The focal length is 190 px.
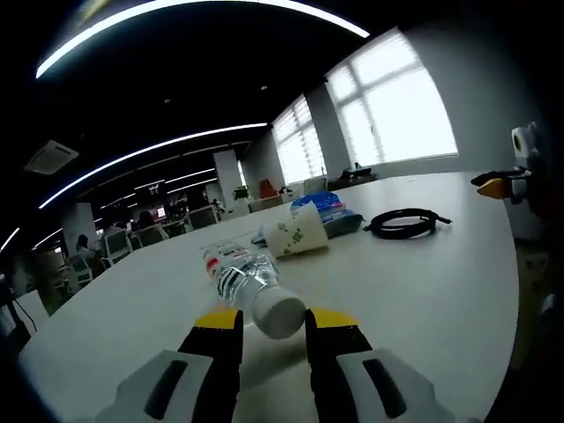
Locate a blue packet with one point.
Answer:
[322, 209]

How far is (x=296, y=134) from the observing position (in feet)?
12.98

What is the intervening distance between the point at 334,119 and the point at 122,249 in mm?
4130

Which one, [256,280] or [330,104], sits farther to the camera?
[330,104]

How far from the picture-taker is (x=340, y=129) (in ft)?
9.05

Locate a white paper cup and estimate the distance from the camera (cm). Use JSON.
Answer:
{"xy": [296, 239], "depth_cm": 27.9}

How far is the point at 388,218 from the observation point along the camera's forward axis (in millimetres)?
333

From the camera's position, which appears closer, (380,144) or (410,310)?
(410,310)

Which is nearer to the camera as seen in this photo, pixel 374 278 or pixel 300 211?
pixel 374 278

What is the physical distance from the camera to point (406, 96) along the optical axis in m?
1.55

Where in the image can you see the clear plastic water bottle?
(245,284)

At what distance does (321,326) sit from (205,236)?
659 millimetres

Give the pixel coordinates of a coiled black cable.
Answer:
(403, 224)

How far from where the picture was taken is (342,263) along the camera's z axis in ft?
0.77

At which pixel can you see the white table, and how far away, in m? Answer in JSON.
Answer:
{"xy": [423, 282], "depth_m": 0.137}

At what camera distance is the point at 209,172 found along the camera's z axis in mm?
5074

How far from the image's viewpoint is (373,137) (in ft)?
7.66

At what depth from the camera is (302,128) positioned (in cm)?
370.0

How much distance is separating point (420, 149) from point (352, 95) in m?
1.37

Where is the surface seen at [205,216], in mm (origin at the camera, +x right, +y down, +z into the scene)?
(-1093, -73, 2536)

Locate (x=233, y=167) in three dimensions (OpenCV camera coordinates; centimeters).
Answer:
(-138.8, -156.5, 517.0)

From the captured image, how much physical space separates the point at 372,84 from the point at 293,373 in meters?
3.05
